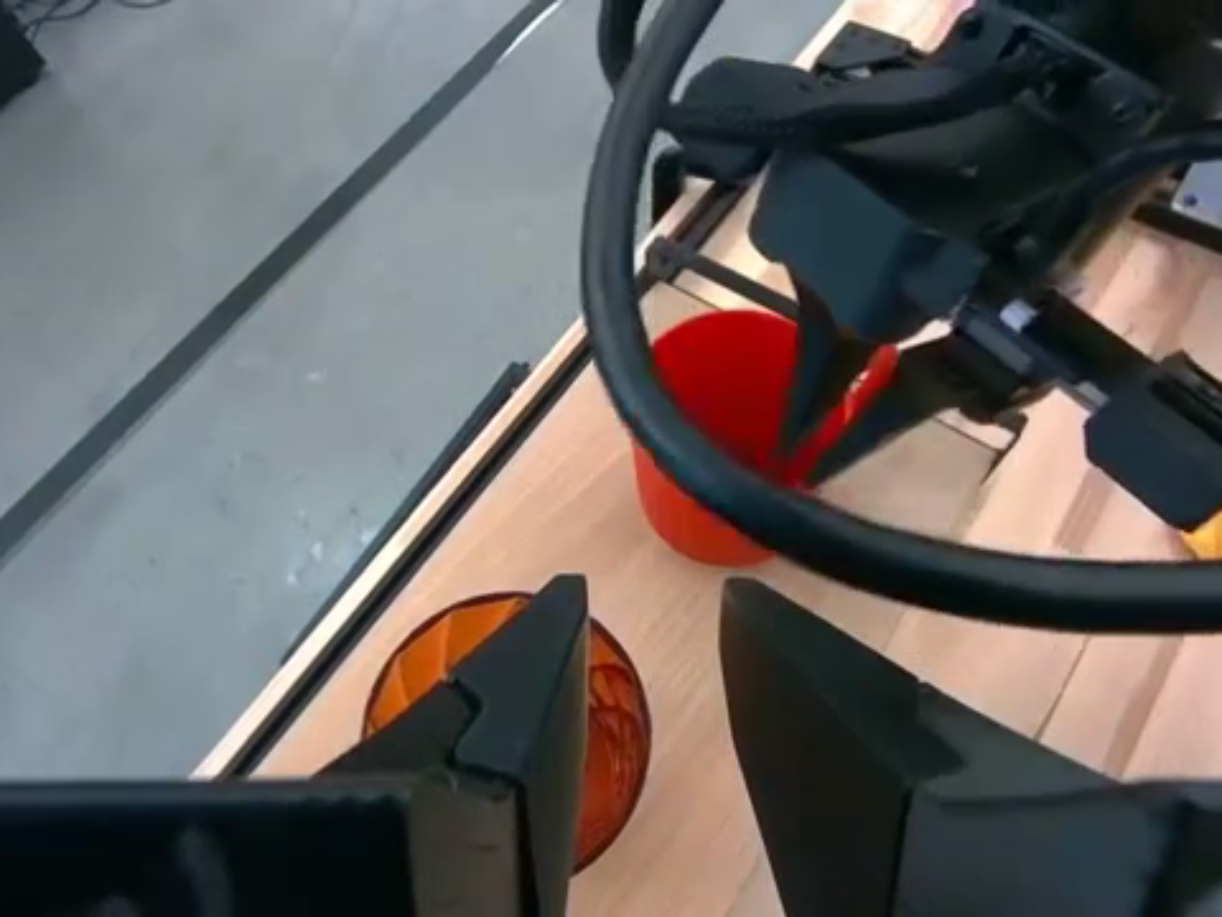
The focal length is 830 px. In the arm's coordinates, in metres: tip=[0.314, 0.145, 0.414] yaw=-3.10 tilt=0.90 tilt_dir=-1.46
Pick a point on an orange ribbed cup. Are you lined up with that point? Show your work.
Orange ribbed cup: at (614, 755)
Where the gripper would land, going straight down: (661, 854)
Error right in the picture ≈ -0.013 m
Error up in the picture ≈ 0.019 m
Picture right, in the arm's axes = (cos(yaw), sin(yaw)) = (cos(-3.10), sin(-3.10)) = (-0.999, -0.042)
Picture up, in the arm's axes = (-sin(yaw), cos(yaw)) = (0.042, -0.999)
Move = error right · picture right + error up · picture up = -0.013 · (-0.999, -0.042) + 0.019 · (0.042, -0.999) = (0.014, -0.018) m
Target = tip + move = (0.314, 0.145) + (0.014, -0.018) = (0.328, 0.127) m
Length of the move = √(0.014² + (-0.018)²) = 0.023 m
Lined up (within 0.02 m)? 0.023 ≥ 0.02, so no
